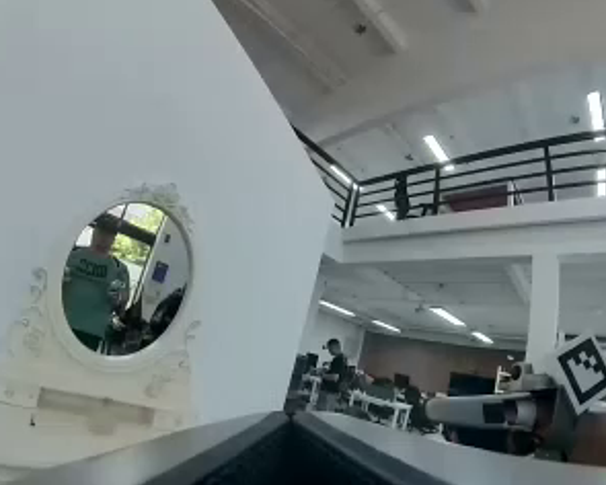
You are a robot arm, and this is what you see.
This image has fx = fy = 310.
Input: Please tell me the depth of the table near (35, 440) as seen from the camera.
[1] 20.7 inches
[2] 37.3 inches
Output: [1]
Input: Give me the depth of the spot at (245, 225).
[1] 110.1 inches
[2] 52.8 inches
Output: [2]
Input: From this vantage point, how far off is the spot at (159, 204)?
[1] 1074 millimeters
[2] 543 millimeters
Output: [1]
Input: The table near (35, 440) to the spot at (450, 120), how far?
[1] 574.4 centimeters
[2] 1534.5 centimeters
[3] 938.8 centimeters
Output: [1]
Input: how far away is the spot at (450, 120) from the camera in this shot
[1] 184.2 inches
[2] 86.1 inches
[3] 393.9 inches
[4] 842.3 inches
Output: [1]
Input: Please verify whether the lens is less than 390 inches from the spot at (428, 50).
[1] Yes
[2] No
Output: [1]
